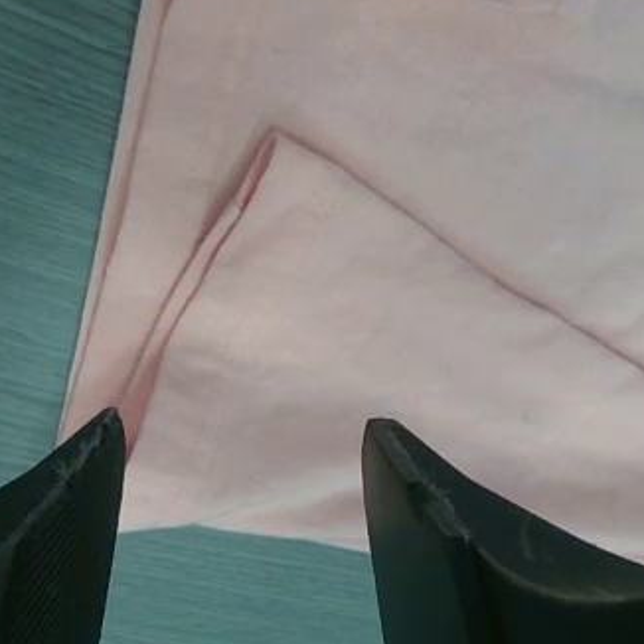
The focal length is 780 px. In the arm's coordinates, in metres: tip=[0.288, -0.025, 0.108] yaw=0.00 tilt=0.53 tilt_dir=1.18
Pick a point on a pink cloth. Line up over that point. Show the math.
Pink cloth: at (508, 151)
Going straight down, the gripper lands at: (183, 277)
Gap right in the image ≈ 0.103 m
Gap up in the image ≈ 0.035 m
Image right, in the arm's axes = (cos(yaw), sin(yaw)) = (cos(0.00), sin(0.00)) = (1.000, 0.000)
Image up, in the arm's axes = (-sin(yaw), cos(yaw)) = (0.000, 1.000)
Move = gap right · image right + gap up · image up = 0.103 · (1.000, 0.000) + 0.035 · (0.000, 1.000) = (0.103, 0.035) m
New position = tip + move = (0.288, -0.025) + (0.103, 0.035) = (0.391, 0.010) m
Length of the move = √(0.103² + 0.035²) = 0.109 m
Already lined up (within 0.02 m)? 0.109 ≥ 0.02, so no
